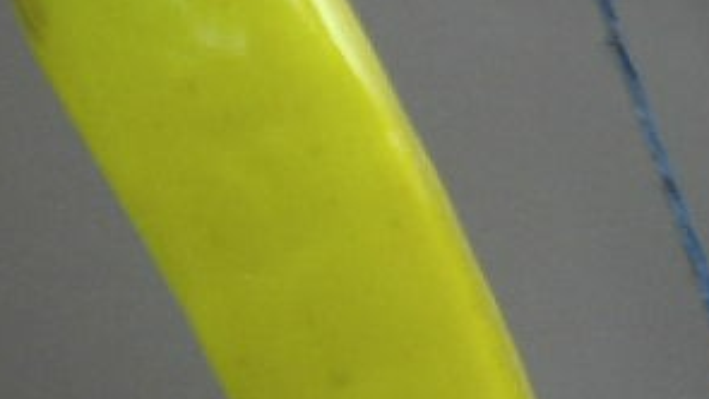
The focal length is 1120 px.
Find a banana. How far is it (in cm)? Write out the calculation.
Pixel: (193, 30)
Endpoints: (153, 254), (410, 123)
Size in the image = sqrt((410 - 153)**2 + (254 - 123)**2) = 288 px
Actual size ~ 3.6 cm
Depth = focal length * actual size / size in the image = 1120 * 3.6 / 288 = 14.0 cm
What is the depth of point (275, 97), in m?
0.134
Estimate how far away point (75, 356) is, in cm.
33.7
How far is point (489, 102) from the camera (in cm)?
42.6
